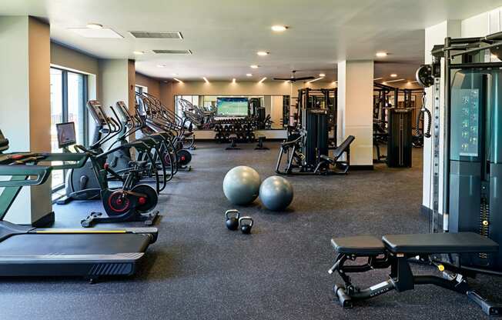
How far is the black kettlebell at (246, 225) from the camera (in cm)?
422.3
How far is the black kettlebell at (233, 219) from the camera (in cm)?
427.0
